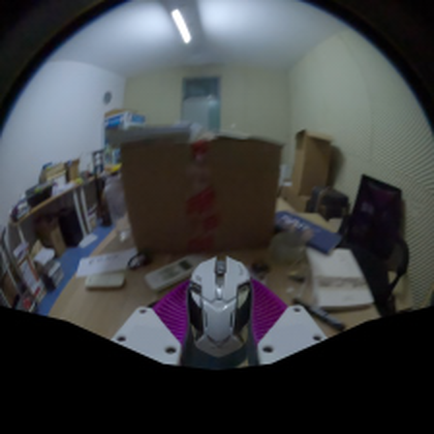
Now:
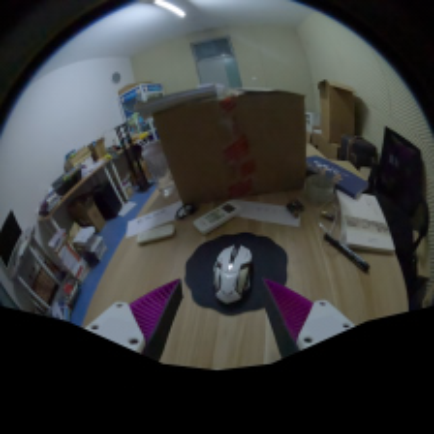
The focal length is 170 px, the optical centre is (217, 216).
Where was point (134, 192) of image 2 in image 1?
[97, 225]
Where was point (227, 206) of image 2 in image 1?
[184, 262]
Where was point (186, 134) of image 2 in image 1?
[150, 176]
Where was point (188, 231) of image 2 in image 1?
[139, 285]
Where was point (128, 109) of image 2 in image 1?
[108, 136]
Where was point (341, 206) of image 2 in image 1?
[313, 265]
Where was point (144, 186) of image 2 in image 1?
[107, 222]
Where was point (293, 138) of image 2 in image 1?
[265, 192]
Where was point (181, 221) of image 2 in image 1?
[132, 272]
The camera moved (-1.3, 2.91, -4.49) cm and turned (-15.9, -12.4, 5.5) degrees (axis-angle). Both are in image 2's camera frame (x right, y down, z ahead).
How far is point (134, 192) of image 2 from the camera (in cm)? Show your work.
Match in image 1: (97, 225)
Lens distortion: too large to triangulate
Depth ≈ 246.0 cm
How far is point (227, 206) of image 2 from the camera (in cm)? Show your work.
Match in image 1: (184, 262)
Lens distortion: small
With the camera's turn undone = (184, 262) rotated by (15.9, 12.4, -5.5) degrees = (224, 214)
Parallax in y = 214 − 206 = 8 px, too small to triangulate
Depth ≈ 48.4 cm
